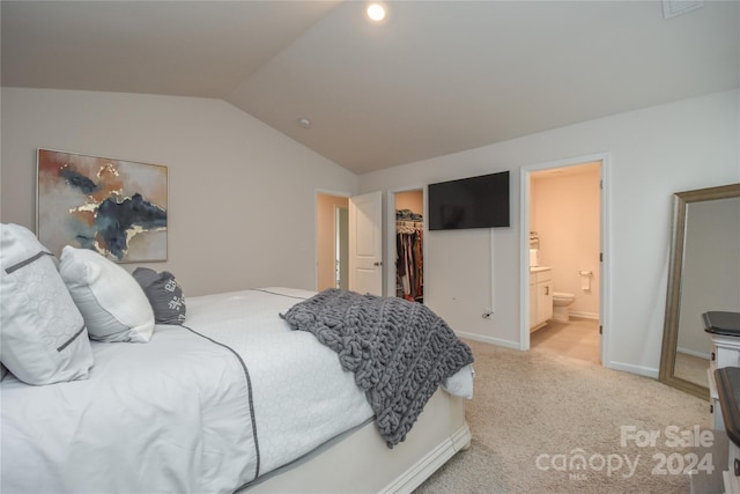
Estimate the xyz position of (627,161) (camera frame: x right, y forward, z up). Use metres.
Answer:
(2.20, 2.72, 0.73)

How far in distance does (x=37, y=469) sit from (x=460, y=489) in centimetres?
149

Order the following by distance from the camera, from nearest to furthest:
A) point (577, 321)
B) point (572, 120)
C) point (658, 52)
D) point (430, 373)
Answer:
point (430, 373)
point (658, 52)
point (572, 120)
point (577, 321)

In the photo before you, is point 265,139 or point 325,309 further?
point 265,139

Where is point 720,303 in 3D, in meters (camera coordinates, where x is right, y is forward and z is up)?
(2.47, 2.24, -0.40)

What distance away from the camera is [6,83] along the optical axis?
237 cm

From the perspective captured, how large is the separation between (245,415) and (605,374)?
9.74 feet

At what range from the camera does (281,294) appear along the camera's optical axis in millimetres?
2355

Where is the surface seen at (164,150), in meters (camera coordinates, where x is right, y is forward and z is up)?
(-2.04, 3.17, 0.96)

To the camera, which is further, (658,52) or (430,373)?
(658,52)

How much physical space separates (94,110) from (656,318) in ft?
16.7

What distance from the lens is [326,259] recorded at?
5746 mm

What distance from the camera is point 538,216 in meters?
5.23

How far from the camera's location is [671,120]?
2.52m

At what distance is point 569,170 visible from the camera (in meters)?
4.55

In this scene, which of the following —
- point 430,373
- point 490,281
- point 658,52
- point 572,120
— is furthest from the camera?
point 490,281

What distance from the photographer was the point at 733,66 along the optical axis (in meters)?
2.12

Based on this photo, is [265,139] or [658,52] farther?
[265,139]

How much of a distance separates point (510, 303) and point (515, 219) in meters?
0.90

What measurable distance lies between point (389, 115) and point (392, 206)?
1457mm

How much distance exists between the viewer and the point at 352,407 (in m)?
1.22

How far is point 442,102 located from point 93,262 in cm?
289

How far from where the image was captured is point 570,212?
488cm
